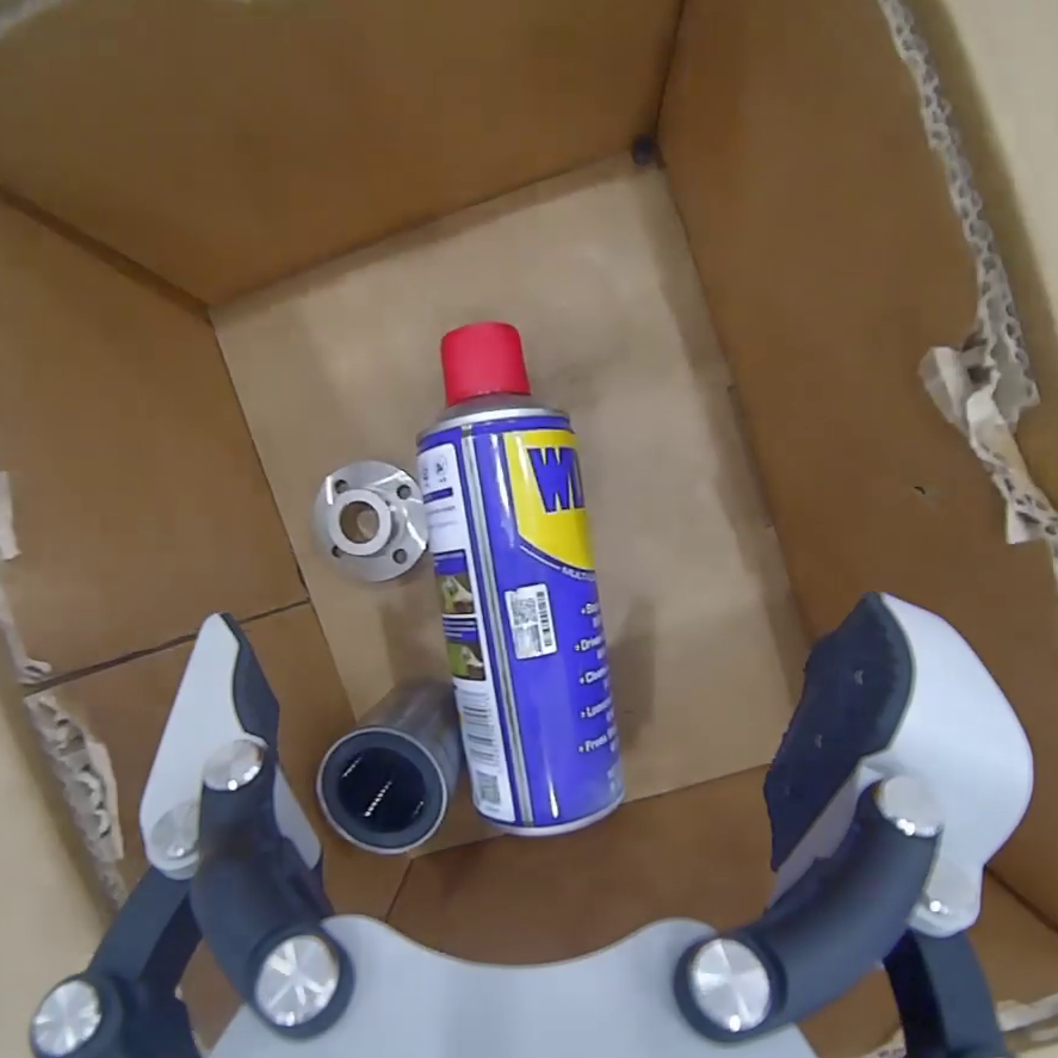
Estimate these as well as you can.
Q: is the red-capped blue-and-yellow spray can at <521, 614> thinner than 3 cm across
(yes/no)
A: no
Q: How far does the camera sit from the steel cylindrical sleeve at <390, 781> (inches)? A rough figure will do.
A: 9 in
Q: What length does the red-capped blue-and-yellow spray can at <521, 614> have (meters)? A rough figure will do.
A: 0.19 m
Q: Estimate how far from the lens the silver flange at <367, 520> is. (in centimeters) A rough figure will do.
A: 27 cm
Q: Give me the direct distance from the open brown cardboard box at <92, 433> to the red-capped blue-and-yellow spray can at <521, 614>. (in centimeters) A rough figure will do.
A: 15 cm
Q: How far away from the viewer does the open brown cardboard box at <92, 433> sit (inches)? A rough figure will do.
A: 7 in
